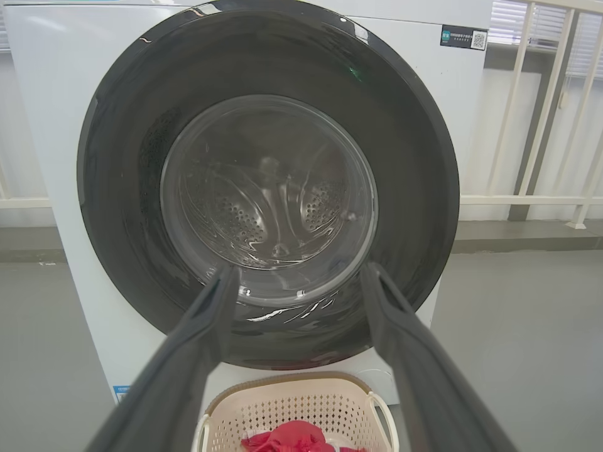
Camera distance of the point at (153,206)? Answer: About 0.448 m
Locate a white railing with one point. Don't guess: give "NOT_FOUND" if it isn't shown. Answer: (568,201)
Give a pixel on the washing machine door, and its distance along the optical axis in metres. Don't guess: give "NOT_FOUND" if it isn't shown. Answer: (270,188), 0.491 m
I'd like to know how much farther the point at (577,122) is than the cream basket at (292,404) from where the camera is. Don't guess: give "NOT_FOUND" if it isn't shown. Answer: About 0.881 m
Distance of the point at (222,16) relative to the point at (382,86)? Answer: About 0.194 m
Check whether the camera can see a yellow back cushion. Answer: No
How far apart are the point at (1,191) and the red clothes at (292,437) in real space, point to point? Don't guess: give "NOT_FOUND" if it isn't shown. Answer: About 1.584 m
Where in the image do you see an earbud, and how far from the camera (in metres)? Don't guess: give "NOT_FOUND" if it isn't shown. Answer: NOT_FOUND
